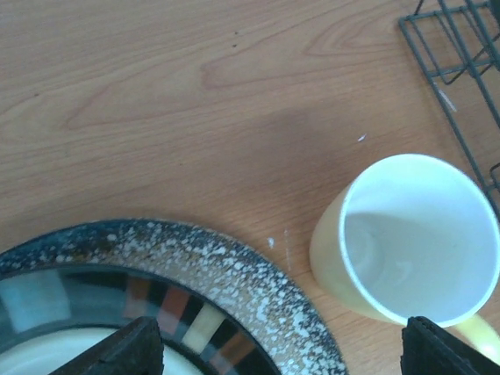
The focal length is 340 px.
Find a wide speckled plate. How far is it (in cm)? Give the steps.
Position in the image: (215, 267)
Edge pixels: (60, 231), (345, 365)
Span in pixels = sqrt((345 - 60)^2 + (365 - 231)^2) = 315 px
True span ≈ 19.7 cm
Distance from the camera = focal length * true span / span in pixels = 340 * 19.7 / 315 = 21.3 cm
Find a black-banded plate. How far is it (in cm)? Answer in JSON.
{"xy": [252, 355], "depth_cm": 16.7}
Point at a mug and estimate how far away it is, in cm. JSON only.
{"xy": [406, 245], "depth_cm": 22.9}
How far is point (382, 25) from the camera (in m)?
0.310
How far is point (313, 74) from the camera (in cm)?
28.8
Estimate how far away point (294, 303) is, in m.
0.225
